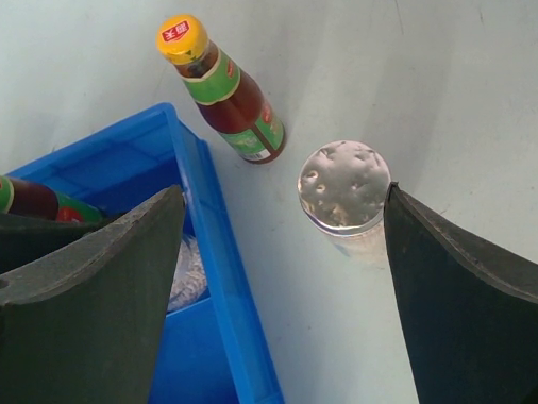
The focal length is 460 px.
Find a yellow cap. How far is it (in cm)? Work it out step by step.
Pixel: (181, 39)
Edge pixels: (165, 56), (199, 23)
Size in the image = √((199 − 165)² + (56 − 23)²) = 47 px
Real size ≈ 3.1 cm
Distance from the camera = focal length × real size ÷ size in the image = 460 × 3.1 ÷ 47 = 30.3 cm
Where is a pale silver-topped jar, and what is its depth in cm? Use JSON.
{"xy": [343, 178], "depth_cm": 27.6}
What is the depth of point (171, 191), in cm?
13.6
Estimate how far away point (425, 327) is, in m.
0.107
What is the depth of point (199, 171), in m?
0.422
